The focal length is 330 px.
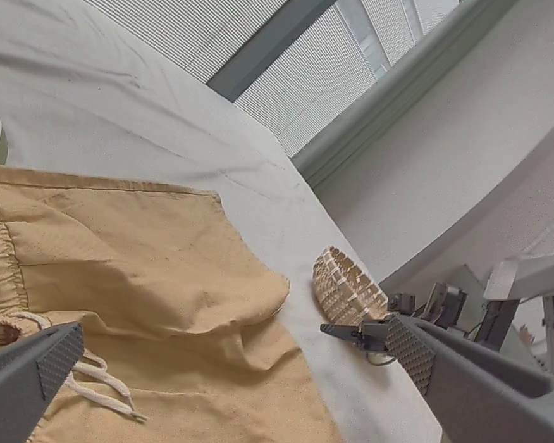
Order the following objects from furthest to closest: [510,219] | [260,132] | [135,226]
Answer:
[510,219]
[260,132]
[135,226]

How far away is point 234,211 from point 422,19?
189.6 centimetres

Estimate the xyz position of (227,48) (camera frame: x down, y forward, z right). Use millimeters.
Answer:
(-789, 1350, -215)

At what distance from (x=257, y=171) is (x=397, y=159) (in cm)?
147.9

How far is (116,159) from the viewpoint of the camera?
42.6cm

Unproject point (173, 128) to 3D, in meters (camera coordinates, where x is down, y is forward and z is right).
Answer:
(-0.202, 0.672, -0.225)

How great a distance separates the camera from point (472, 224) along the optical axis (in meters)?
2.33

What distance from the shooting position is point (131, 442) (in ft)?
0.72

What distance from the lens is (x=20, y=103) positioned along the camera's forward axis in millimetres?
313

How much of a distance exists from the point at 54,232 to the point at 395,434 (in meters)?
0.66

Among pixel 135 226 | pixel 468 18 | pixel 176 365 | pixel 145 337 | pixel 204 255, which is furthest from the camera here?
pixel 468 18

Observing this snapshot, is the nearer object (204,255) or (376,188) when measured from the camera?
(204,255)

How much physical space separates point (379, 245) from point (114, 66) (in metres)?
1.92

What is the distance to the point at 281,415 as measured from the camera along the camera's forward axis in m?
0.38

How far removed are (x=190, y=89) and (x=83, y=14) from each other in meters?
0.43

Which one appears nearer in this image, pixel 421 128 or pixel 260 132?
pixel 260 132

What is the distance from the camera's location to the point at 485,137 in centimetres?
191.7

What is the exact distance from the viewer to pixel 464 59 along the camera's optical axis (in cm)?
199.6

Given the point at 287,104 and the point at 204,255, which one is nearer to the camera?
the point at 204,255

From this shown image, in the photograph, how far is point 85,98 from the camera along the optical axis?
441mm

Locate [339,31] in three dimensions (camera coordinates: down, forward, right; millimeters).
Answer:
(-953, 1495, 346)

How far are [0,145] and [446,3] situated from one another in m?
2.42

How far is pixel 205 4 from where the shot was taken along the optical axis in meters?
1.12
